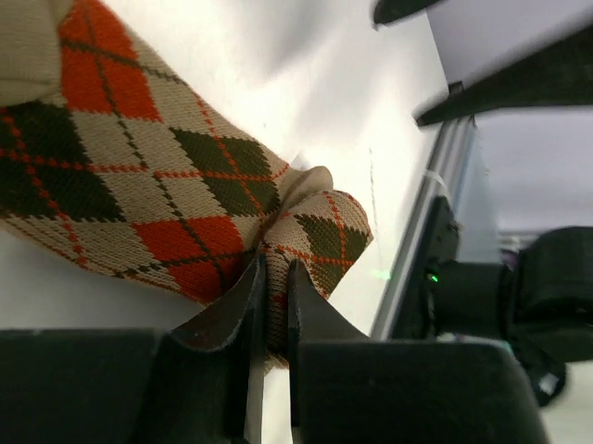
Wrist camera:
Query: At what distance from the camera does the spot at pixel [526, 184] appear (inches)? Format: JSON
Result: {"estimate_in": 21.1}
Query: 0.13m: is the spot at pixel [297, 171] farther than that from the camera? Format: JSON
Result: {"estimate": true}
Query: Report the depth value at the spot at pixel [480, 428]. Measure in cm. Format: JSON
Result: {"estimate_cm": 2.9}
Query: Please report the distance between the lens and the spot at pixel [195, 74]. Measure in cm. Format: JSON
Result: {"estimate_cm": 15.0}
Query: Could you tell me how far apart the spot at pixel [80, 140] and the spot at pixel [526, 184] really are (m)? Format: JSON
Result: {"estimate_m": 0.595}
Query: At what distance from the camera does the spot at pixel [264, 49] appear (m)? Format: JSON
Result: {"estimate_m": 0.183}
